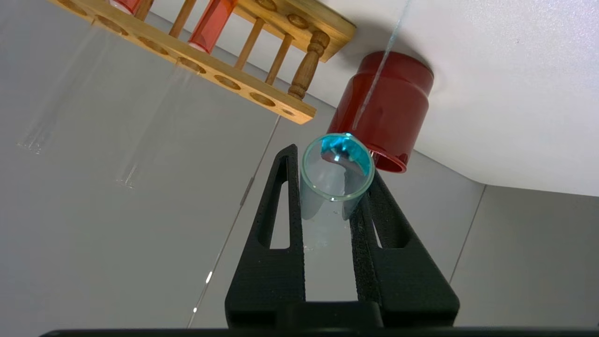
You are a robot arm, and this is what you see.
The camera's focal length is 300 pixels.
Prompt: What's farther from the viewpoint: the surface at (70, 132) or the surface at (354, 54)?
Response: the surface at (70, 132)

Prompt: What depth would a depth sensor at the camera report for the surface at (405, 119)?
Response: It's about 25.3 cm away.

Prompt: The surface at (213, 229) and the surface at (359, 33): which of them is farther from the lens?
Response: The surface at (213, 229) lies farther out.

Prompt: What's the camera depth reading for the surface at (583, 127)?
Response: 25.3 cm, roughly.

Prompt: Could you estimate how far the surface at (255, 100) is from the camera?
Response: About 25.2 cm from the camera.

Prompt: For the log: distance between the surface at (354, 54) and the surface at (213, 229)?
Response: They're about 30.1 cm apart.

